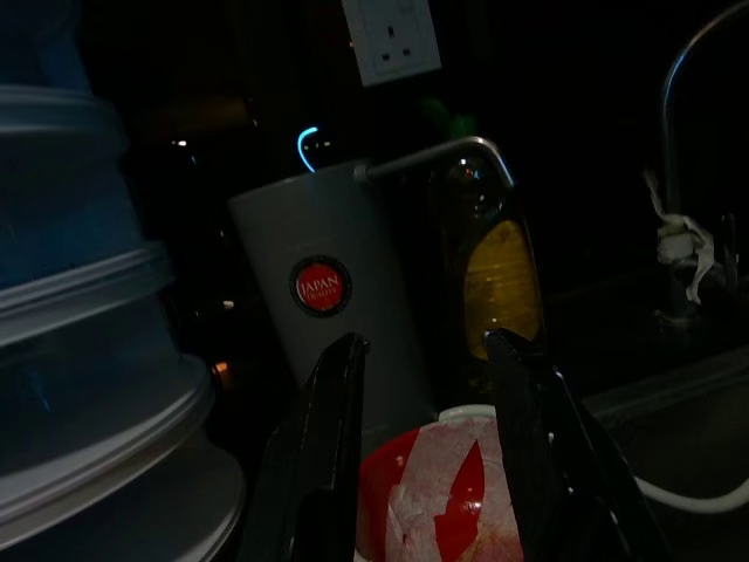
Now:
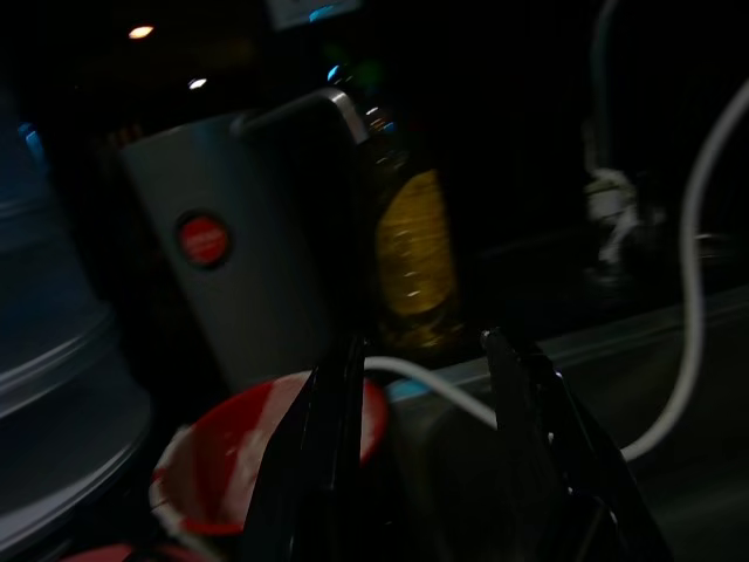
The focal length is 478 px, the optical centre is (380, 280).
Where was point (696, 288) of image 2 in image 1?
out of view
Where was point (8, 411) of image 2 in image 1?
[137, 474]
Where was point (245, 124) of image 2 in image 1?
[367, 172]
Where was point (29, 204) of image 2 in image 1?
[151, 252]
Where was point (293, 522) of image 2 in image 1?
on the gripper
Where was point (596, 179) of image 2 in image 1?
[668, 223]
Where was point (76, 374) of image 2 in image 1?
[192, 431]
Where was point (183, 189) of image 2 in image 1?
[303, 235]
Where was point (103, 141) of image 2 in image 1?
[190, 191]
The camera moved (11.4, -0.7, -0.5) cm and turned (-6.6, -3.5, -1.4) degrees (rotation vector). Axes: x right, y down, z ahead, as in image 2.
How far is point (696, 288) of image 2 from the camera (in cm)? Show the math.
Same point in image 1: out of view, so can't triangulate
Depth ≈ 44.1 cm
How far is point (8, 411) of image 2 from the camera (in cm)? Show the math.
Same point in image 1: (137, 474)
Lens distortion: small
With the camera's turn undone = (137, 474) rotated by (6.6, 3.5, 1.4) degrees = (177, 403)
Disparity in x = 177 − 8 = 169 px
Pixels from centre = 177 − 380 = -203 px
Depth = (focal length × move right − pixels from centre × move ahead) ÷ disparity = (478 × 11.4 − (-203) × (-0.5)) ÷ 169 = (5449.2 − 101.5) ÷ 169 = 5347.7 ÷ 169 = 31.6 cm
